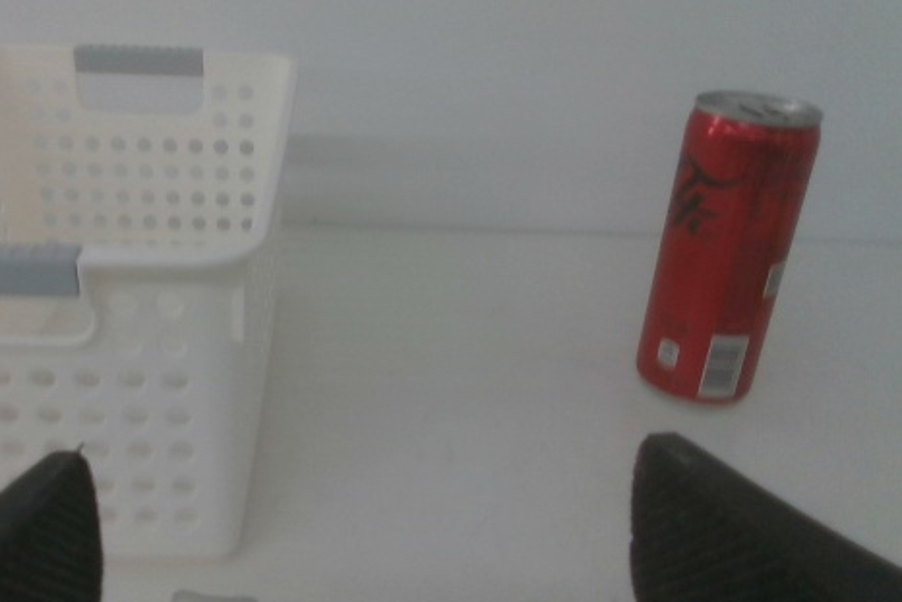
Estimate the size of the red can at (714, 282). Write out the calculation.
Actual size ≈ 14.6 cm
Endpoints: (686, 398), (762, 96)
Size in the image = √((762 - 686)² + (398 - 96)²) = 311 px
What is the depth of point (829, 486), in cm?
39.3
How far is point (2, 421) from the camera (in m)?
0.306
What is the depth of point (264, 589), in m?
0.335
